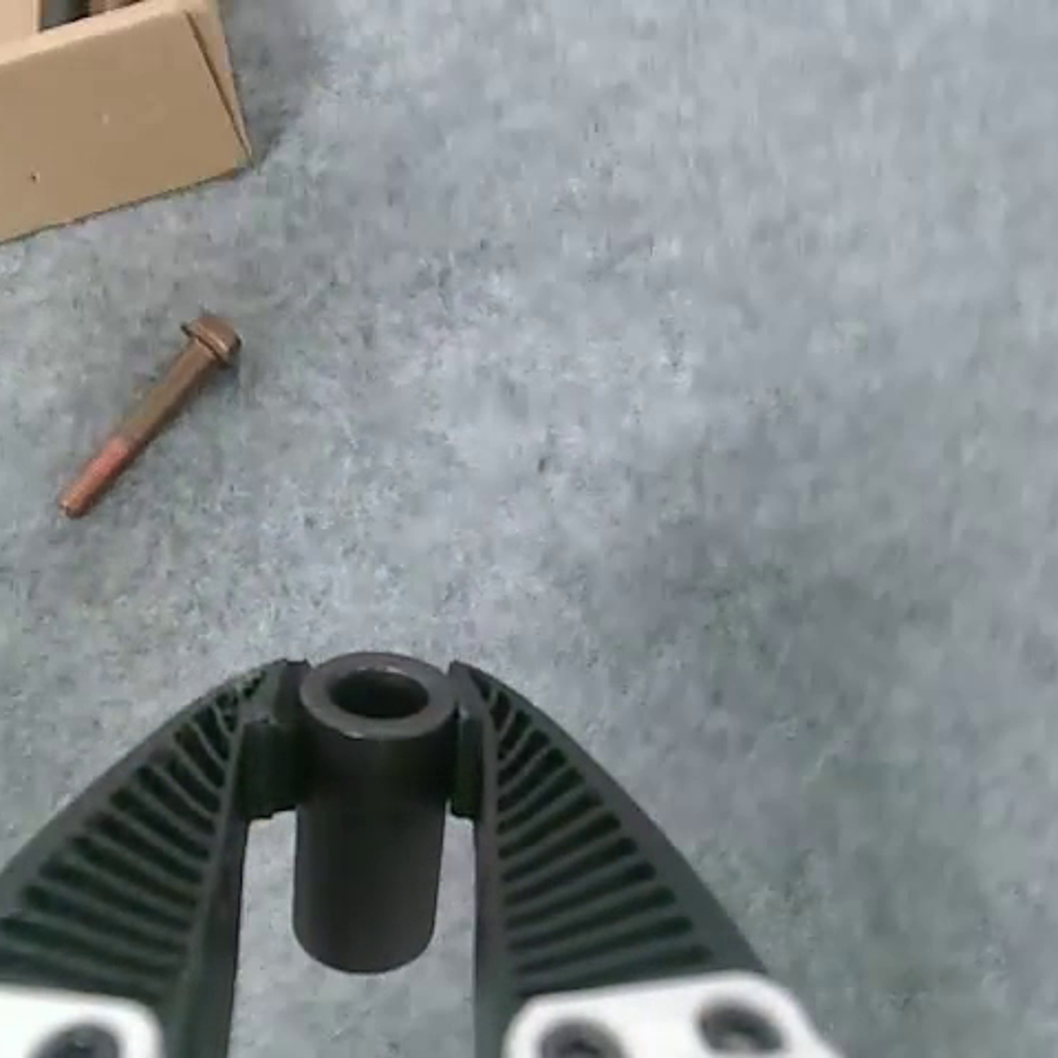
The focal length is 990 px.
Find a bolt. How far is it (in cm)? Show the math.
Location: (212, 347)
Edge pixels: (62, 495), (228, 324)
Size in pixels = √((228 − 62)² + (495 − 324)²) = 238 px
Actual size ≈ 7.2 cm
Depth = focal length × actual size ÷ size in pixels = 990 × 7.2 ÷ 238 = 29.9 cm
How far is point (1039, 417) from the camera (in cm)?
28.0
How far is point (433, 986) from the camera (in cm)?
24.6
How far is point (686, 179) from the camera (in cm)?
32.1
